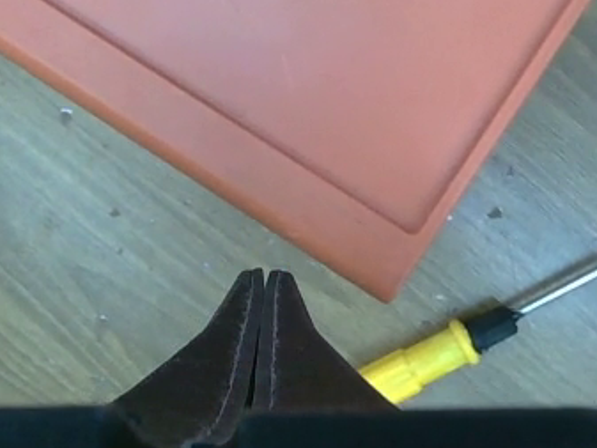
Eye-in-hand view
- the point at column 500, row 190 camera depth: 27.9 cm
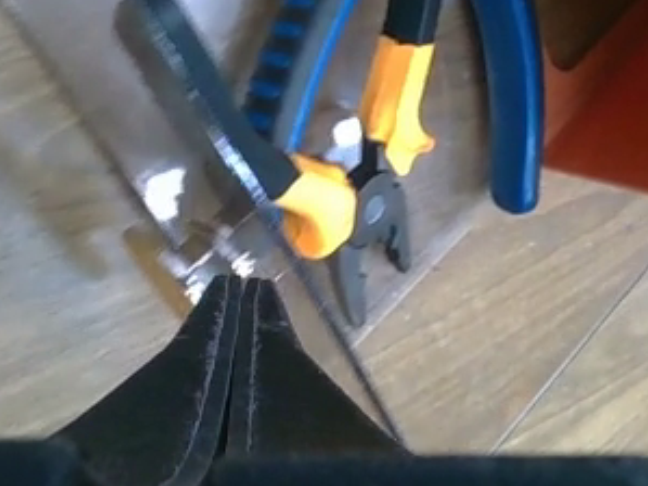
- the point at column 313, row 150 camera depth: 22.2 cm
